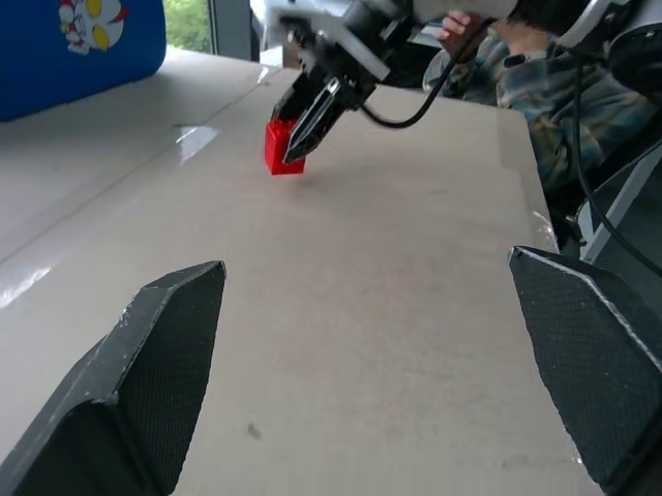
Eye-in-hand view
Estimate depth: the point at [63, 51]. No need to be exact. Reply in plain English.
Roughly 42 centimeters from the viewpoint.
Estimate depth: the point at [108, 57]. No need to be exact. Reply in plain English.
Roughly 47 centimeters from the viewpoint.
Estimate depth: the point at [153, 318]. No need to be exact. Reply in plain English.
Roughly 7 centimeters from the viewpoint.
Estimate depth: the point at [481, 386]. No need to be exact. Reply in plain English.
Roughly 22 centimeters from the viewpoint.
Estimate depth: the point at [205, 336]. No need to be exact. Reply in plain English.
Roughly 9 centimeters from the viewpoint.
Estimate depth: the point at [363, 385]. No need to be exact. Reply in plain English.
Roughly 22 centimeters from the viewpoint.
What is the distance between the camera and the point at [104, 291]? No need to be exact. Reply in plain English.
It's roughly 26 centimeters from the lens.
